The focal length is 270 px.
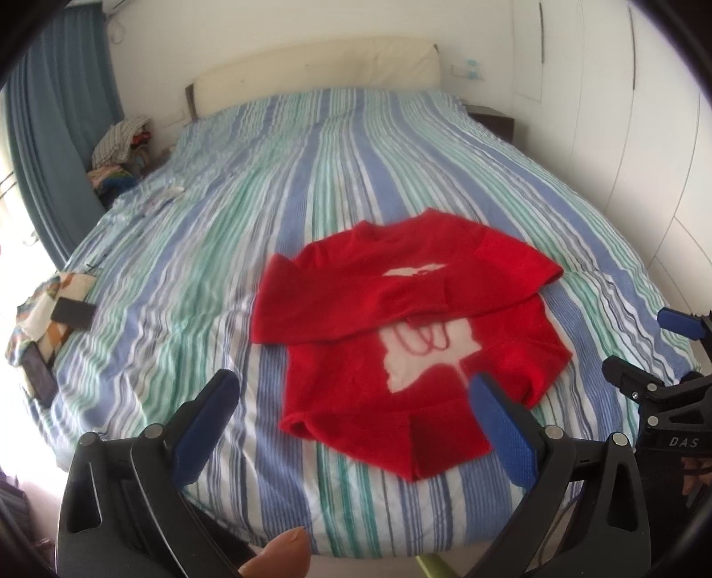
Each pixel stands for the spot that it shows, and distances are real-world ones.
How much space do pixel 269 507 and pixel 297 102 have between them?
5.460ft

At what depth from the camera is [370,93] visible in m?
1.240

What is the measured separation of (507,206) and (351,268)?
0.370 meters

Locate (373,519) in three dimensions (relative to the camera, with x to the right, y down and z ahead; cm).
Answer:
(2.0, 20.8, 19.1)

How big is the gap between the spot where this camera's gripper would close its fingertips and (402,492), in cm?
17.2

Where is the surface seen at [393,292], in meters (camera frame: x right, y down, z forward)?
(0.054, -0.003, 0.355)

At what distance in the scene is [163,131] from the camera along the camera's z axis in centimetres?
149.4

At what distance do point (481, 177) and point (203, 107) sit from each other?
180.6cm

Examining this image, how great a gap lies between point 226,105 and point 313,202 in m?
1.459

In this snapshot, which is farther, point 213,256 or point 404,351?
point 213,256

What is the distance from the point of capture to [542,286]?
13.73 inches

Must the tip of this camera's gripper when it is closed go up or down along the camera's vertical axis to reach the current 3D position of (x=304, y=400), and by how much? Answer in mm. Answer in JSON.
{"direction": "down", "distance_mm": 78}

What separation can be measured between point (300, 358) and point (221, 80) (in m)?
1.884

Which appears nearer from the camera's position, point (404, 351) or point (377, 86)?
point (404, 351)

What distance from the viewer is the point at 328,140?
95.4cm

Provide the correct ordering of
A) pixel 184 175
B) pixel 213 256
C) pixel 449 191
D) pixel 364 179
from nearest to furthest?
pixel 213 256, pixel 449 191, pixel 364 179, pixel 184 175

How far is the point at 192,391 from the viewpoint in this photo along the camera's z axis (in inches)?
11.56

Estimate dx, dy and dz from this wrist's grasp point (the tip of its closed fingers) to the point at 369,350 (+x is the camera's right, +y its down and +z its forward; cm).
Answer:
(2.0, 2.9, 18.1)

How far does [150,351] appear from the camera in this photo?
0.335 meters

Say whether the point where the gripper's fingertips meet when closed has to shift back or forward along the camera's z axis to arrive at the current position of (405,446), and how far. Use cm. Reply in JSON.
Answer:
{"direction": "forward", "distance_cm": 8.8}

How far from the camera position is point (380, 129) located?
1010mm

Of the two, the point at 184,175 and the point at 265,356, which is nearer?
the point at 265,356

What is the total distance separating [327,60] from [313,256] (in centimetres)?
152.1

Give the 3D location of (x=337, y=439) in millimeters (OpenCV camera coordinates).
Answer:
(-13, 132, 227)

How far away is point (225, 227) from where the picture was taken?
1.788 feet

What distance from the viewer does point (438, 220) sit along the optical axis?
0.454m

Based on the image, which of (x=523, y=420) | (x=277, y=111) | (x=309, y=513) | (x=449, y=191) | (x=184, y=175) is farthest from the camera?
(x=277, y=111)
